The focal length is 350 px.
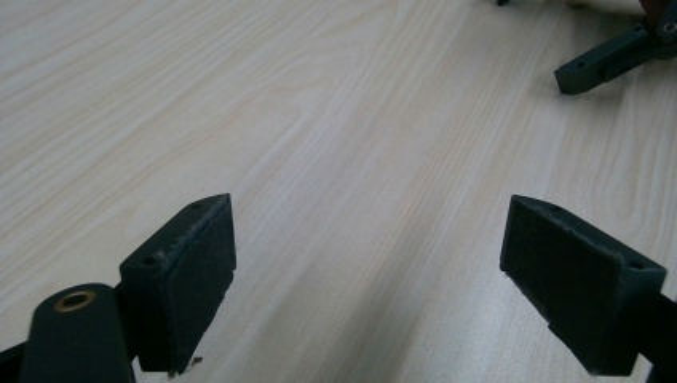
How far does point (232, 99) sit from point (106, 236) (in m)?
0.088

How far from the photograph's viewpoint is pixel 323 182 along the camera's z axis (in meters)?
0.160

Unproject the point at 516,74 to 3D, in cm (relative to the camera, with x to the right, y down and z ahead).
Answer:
(11.1, -7.2, 21.2)

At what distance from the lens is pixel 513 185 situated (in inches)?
6.61

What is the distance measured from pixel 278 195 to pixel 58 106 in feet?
0.402

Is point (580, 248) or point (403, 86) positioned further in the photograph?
point (403, 86)

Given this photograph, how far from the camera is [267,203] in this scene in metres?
0.152

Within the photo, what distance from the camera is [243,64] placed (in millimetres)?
196

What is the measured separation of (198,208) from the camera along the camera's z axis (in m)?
0.083

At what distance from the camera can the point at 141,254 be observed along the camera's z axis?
0.211ft

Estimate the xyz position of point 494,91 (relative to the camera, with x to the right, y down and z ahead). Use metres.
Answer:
(0.092, -0.058, 0.201)

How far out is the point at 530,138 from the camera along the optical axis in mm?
185

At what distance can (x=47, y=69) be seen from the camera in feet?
0.601

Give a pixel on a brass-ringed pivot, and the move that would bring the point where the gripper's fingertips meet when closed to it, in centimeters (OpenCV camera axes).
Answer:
(75, 302), offset (-5.7, 1.3, -5.1)

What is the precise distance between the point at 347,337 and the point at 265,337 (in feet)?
0.097

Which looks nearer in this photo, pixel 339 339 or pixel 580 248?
pixel 580 248

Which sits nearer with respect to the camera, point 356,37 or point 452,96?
point 452,96

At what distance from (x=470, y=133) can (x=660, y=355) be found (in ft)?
0.449
